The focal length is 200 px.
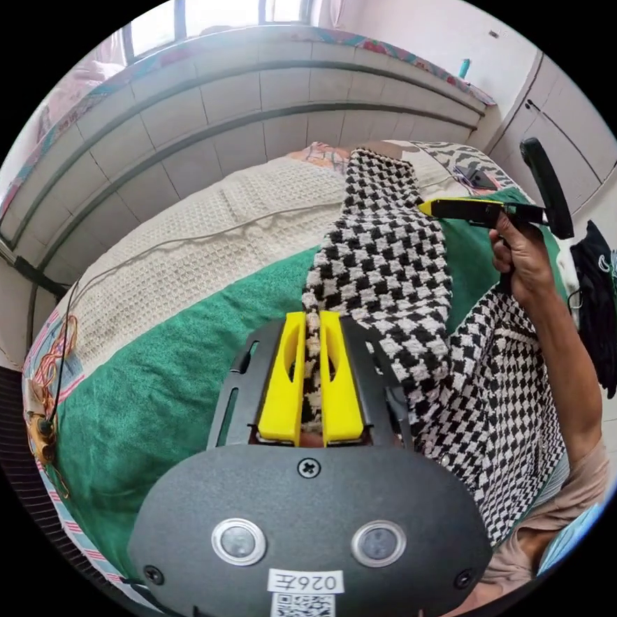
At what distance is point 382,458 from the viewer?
0.145ft

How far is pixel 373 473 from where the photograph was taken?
4.1cm

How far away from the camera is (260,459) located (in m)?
0.045

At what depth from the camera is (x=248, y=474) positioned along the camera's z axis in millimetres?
41

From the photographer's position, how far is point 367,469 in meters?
0.042

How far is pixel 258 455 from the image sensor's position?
46 mm

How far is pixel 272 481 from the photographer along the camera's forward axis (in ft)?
0.132

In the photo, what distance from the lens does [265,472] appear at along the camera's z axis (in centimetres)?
4.2

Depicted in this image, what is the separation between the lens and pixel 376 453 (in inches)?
1.79
